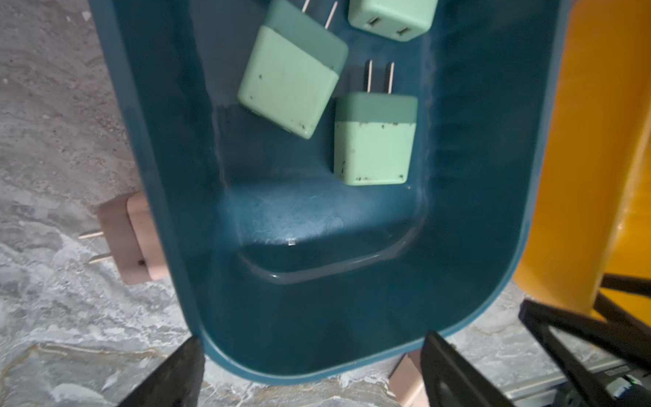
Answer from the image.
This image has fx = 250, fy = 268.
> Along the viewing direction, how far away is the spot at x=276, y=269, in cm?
Looks like 16.1cm.
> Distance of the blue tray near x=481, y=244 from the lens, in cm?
Roughly 14.8cm.
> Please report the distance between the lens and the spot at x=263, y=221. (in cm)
The depth is 15.1cm.
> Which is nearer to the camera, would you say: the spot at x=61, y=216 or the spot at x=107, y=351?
The spot at x=61, y=216 is nearer.
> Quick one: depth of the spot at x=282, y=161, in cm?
Depth: 14.5cm.
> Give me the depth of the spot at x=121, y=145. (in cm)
The spot at x=121, y=145 sits about 12.3cm away.
